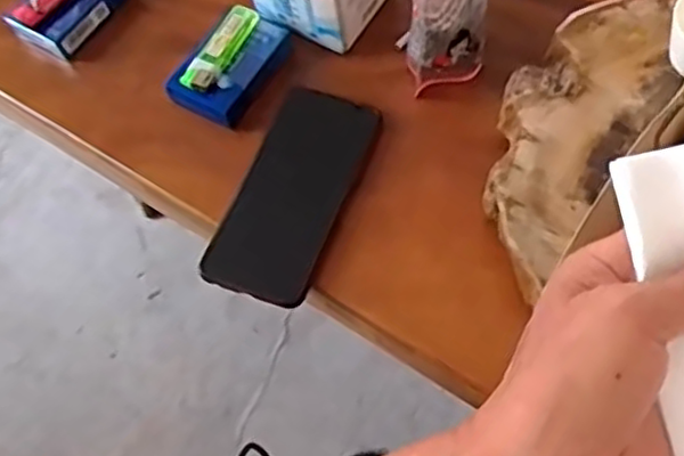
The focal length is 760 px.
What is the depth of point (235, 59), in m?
0.564
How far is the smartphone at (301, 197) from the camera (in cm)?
53.9
